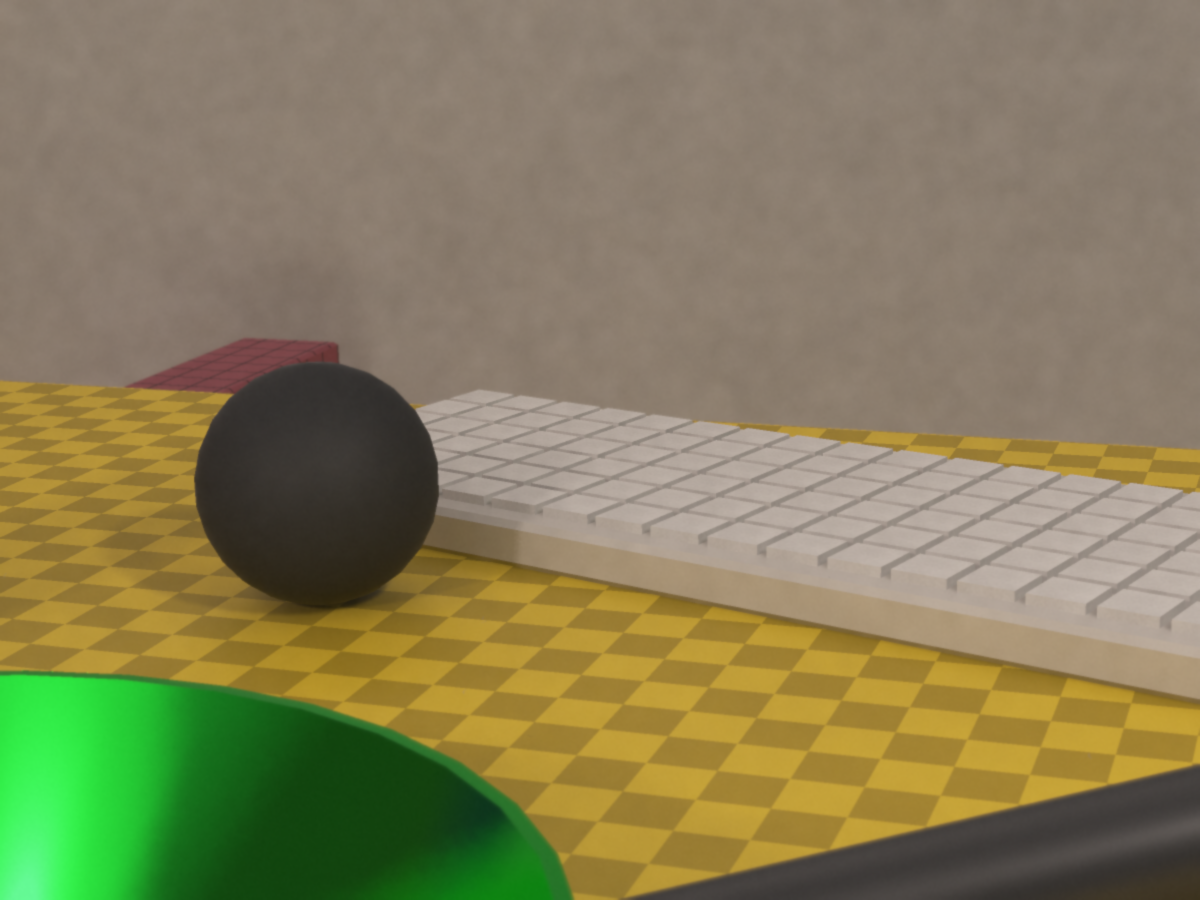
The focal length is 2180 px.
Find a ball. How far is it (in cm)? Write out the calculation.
Location: (316, 483)
Endpoints: (194, 484), (438, 484)
Span in pixels = 438 - 194 = 244 px
Actual span ≈ 6.5 cm
Distance = focal length × actual span / span in pixels = 2180 × 6.5 / 244 = 58.1 cm
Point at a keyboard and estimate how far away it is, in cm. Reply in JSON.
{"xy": [832, 535], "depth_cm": 59.7}
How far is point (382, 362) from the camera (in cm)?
272.1
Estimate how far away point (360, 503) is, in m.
0.569
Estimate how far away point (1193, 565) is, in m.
0.562
